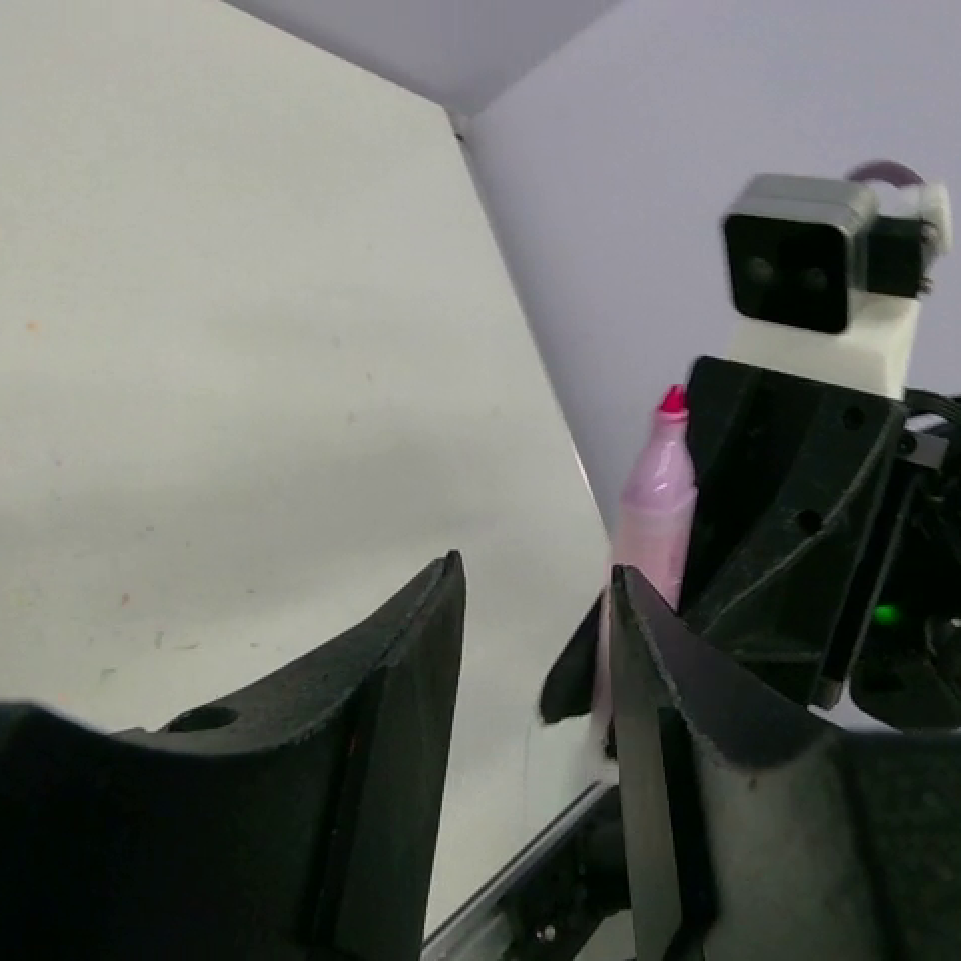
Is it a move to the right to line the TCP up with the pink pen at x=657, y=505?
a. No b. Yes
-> b
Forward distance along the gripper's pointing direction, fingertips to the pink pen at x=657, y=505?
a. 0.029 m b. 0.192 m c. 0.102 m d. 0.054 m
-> a
